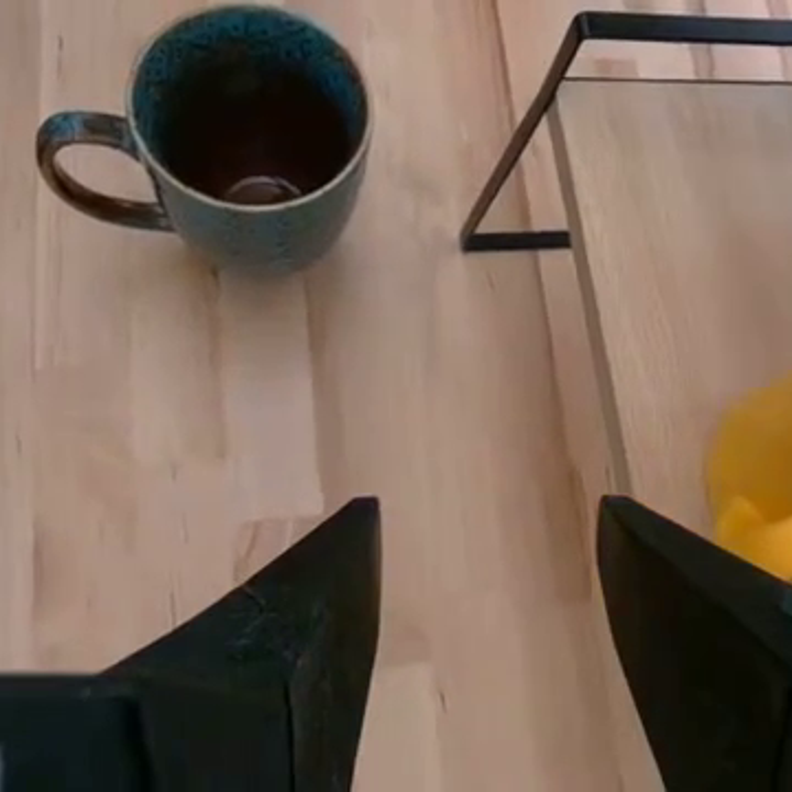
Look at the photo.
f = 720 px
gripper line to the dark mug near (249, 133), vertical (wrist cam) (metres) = up: 0.054
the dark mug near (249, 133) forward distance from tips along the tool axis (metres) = 0.291
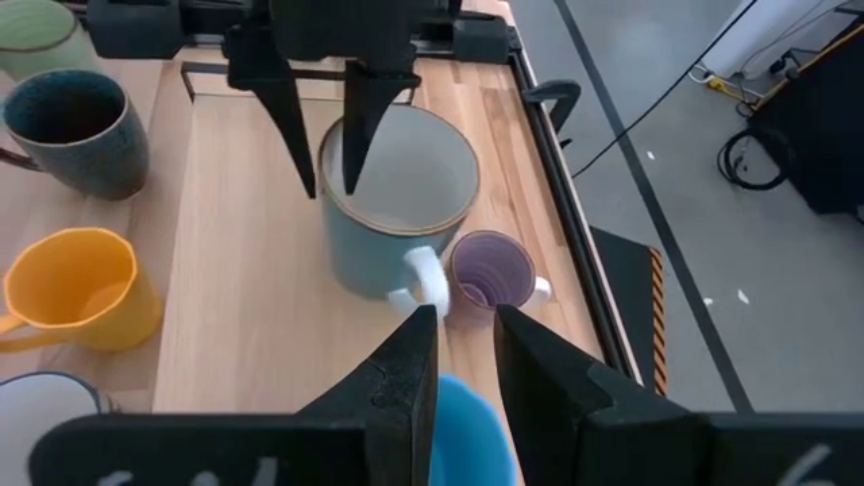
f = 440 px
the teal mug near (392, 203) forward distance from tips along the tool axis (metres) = 0.162
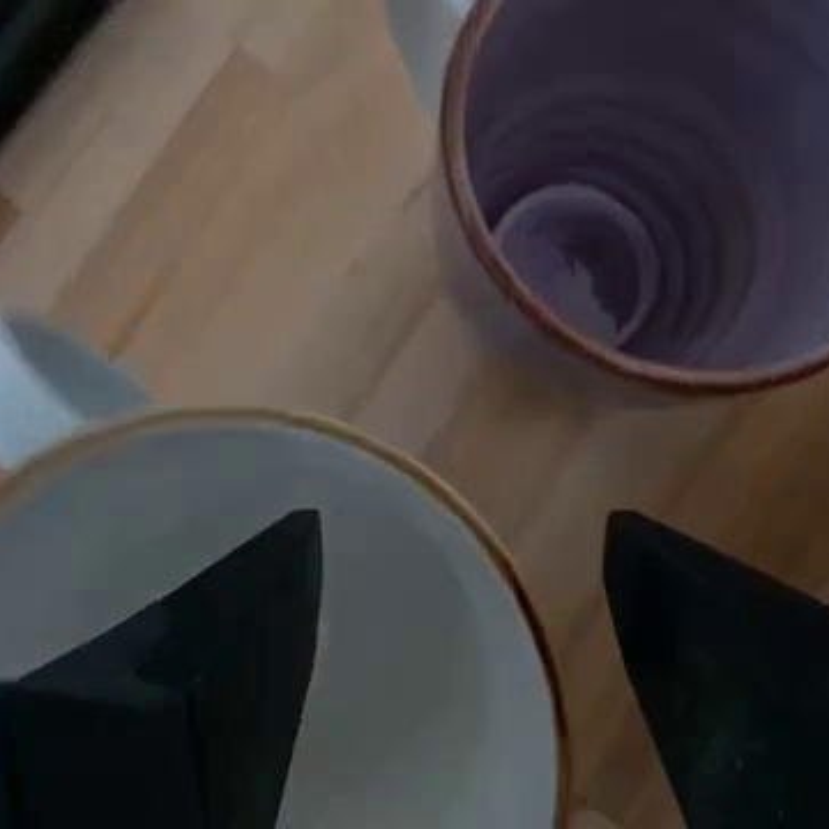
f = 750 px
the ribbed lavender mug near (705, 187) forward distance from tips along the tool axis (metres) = 0.089
